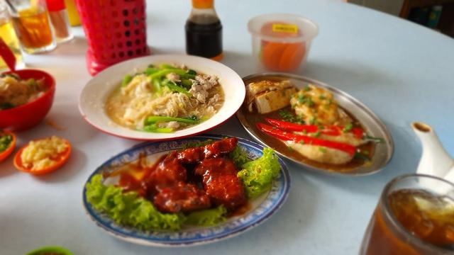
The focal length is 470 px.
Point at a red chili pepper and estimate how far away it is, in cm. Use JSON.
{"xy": [305, 139], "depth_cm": 63.6}
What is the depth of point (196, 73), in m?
0.76
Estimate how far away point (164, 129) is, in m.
0.65
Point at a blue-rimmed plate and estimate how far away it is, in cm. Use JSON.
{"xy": [193, 234], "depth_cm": 52.0}
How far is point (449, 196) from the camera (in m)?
0.46
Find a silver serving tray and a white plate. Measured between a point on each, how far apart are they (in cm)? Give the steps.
Silver serving tray: at (347, 105), depth ≈ 72.4 cm
White plate: at (130, 67), depth ≈ 76.5 cm
Offset in the image plane ≈ 34.8 cm
Depth offset = 76.5 - 72.4 = 4.1 cm
Straight-line distance = sqrt(offset in the image plane^2 + depth offset^2) = sqrt(34.8^2 + 4.1^2) = 35.0 cm
